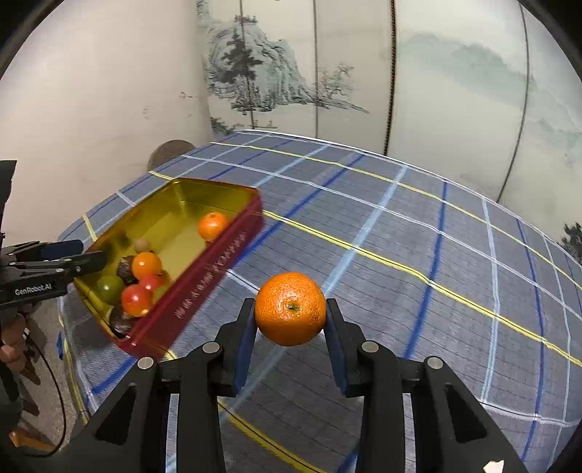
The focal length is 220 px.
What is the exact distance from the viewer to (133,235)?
0.924 ft

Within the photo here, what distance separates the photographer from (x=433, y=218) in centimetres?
30.3

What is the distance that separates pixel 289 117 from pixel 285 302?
131.5 centimetres

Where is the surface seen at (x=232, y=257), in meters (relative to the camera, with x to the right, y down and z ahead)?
(-0.064, 0.011, 0.245)

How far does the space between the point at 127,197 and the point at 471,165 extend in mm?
1051

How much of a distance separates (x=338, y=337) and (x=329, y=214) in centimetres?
24.8

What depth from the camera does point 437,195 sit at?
356 millimetres

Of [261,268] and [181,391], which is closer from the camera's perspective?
[181,391]

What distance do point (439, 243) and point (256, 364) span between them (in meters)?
0.275

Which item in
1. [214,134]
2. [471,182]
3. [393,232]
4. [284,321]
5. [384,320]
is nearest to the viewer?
[284,321]

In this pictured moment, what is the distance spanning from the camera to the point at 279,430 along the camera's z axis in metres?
0.126

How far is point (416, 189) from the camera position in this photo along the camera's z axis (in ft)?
1.209

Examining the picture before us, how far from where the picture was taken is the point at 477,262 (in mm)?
231

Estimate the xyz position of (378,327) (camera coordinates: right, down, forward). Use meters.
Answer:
(0.082, 0.074, 0.186)

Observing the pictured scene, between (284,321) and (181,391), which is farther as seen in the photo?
(284,321)

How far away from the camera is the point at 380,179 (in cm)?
39.2

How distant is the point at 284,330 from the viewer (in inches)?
3.96
